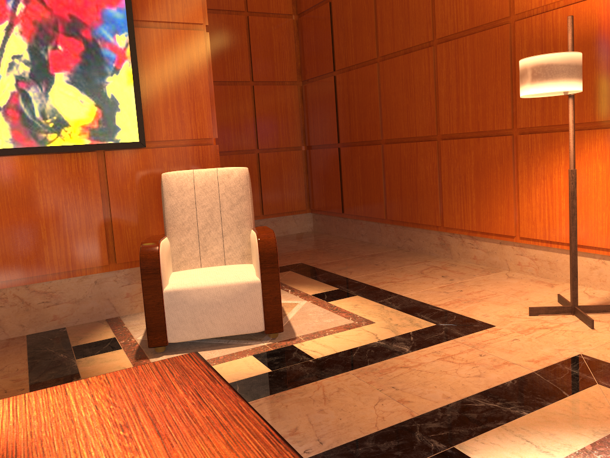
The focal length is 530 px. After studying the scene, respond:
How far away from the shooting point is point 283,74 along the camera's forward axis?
6439 mm

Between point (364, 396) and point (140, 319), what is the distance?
185 centimetres

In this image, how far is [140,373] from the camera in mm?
1265

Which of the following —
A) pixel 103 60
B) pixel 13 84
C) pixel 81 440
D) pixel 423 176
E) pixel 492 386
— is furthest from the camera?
pixel 423 176

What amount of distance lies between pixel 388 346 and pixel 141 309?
182 cm

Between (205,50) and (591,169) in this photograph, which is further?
(205,50)

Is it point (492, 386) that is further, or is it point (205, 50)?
point (205, 50)

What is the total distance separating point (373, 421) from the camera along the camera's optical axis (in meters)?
2.00

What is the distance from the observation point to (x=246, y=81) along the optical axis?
6.23 metres

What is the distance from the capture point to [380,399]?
7.14 feet

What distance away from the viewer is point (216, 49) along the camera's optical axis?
6017mm

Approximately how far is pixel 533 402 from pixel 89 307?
8.99 feet

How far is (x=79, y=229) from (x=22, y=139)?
2.12ft

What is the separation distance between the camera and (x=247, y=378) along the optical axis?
2460 mm

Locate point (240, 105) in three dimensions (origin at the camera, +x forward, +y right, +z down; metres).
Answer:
(6.20, -0.75, -1.20)

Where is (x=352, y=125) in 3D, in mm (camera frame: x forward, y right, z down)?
(5681, 516, -885)

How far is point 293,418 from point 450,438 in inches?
23.4

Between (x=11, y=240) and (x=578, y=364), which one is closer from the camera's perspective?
(x=578, y=364)

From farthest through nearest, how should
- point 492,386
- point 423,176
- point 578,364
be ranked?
point 423,176 → point 578,364 → point 492,386

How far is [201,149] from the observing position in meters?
3.76

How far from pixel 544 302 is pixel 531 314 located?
11.6 inches

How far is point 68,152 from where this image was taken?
337 centimetres

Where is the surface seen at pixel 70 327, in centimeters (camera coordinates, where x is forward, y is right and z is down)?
(344, -153, 78)
